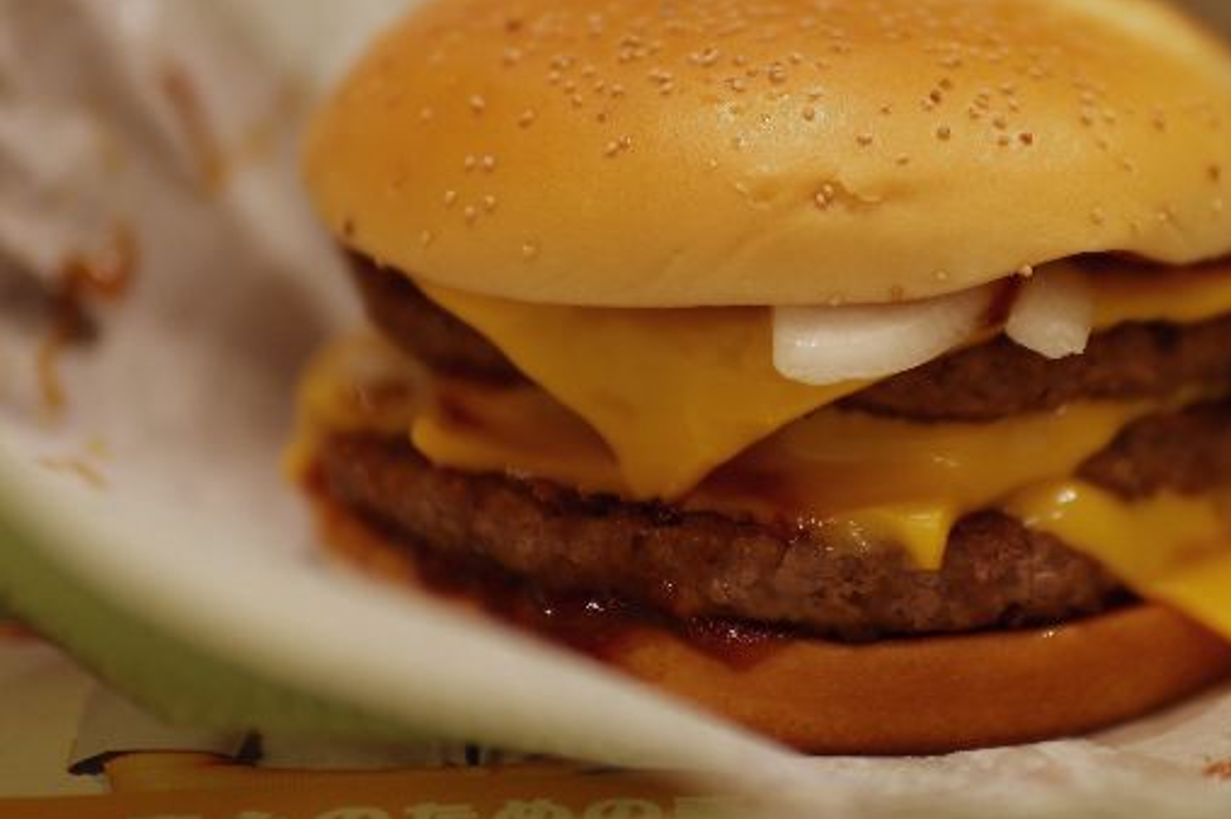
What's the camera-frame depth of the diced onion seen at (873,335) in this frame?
~258mm

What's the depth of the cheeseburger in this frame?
~257mm

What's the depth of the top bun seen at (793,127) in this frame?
~258mm

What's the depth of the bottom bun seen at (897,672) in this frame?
~267mm

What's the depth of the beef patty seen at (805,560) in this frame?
~266mm

